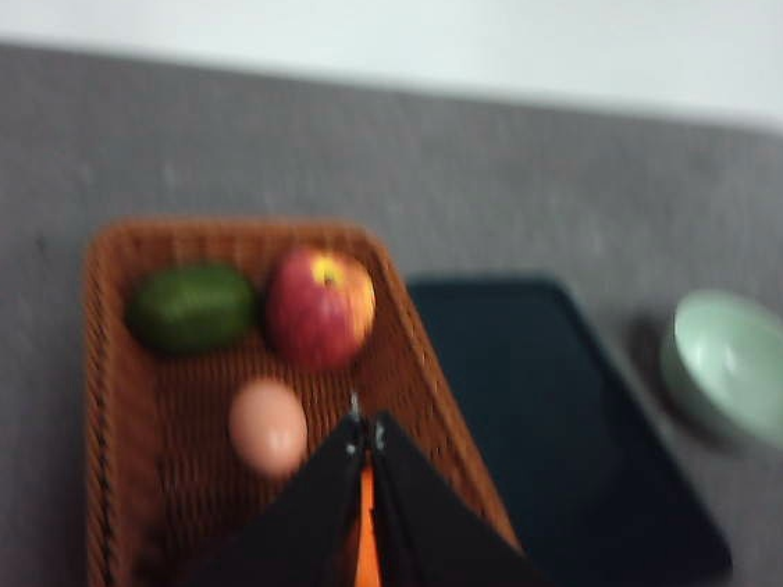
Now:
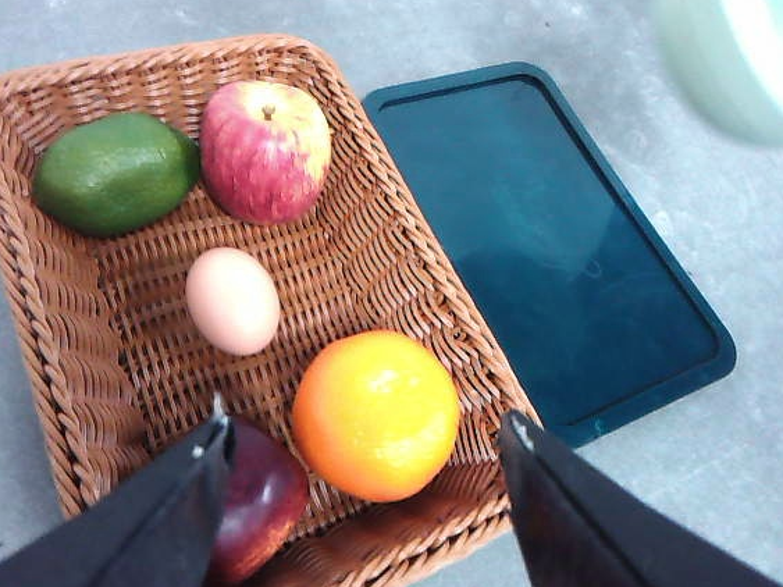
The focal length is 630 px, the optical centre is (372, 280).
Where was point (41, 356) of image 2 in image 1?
[101, 440]
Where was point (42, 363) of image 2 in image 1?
[101, 446]
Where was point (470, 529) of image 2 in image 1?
out of view
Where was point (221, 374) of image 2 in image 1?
[242, 493]
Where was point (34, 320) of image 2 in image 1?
[103, 410]
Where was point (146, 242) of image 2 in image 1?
[202, 368]
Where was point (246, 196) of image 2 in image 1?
[297, 342]
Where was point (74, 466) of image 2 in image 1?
[107, 540]
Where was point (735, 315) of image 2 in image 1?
[735, 531]
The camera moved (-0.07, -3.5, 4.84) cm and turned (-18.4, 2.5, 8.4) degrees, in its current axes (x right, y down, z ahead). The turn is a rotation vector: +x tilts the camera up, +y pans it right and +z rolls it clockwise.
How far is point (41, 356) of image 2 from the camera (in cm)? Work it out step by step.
Same point in image 1: (101, 440)
Lens distortion: small
Corrected for the turn = (101, 440) rotated by (18.4, -2.5, -8.4) degrees = (90, 275)
Disparity in y = 275 - 356 = -81 px
Pixels from centre = 275 - 280 = -5 px
Depth = (focal length * move down - pixels from centre * move ahead) / disparity = (630 * (-3.5) - (-5) * 4.84) / (-81) = (-2205 - (-24.2)) / (-81) = -2180.8 / (-81) = 26.9 cm
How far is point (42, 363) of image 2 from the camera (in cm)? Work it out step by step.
Same point in image 1: (101, 446)
Lens distortion: small
Corrected for the turn = (101, 446) rotated by (18.4, -2.5, -8.4) degrees = (92, 280)
Disparity in y = 280 - 363 = -83 px
Pixels from centre = 280 - 280 = 0 px
Depth = (focal length * move down - pixels from centre * move ahead) / disparity = (630 * (-3.5) - 0 * 4.84) / (-83) = (-2205 - 0) / (-83) = -2205 / (-83) = 26.6 cm
